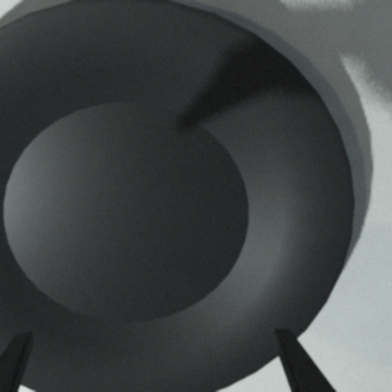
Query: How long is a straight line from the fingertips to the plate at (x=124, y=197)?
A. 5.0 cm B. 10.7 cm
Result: B. 10.7 cm
